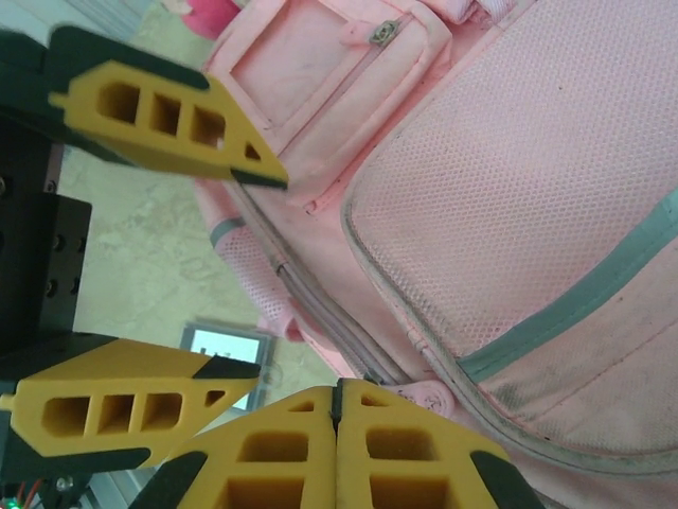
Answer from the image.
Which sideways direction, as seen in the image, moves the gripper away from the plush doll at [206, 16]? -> Right
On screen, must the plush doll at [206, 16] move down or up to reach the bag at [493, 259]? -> Down
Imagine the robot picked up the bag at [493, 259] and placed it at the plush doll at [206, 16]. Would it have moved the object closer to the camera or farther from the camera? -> Farther
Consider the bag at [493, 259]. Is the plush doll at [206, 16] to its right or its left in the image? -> Left
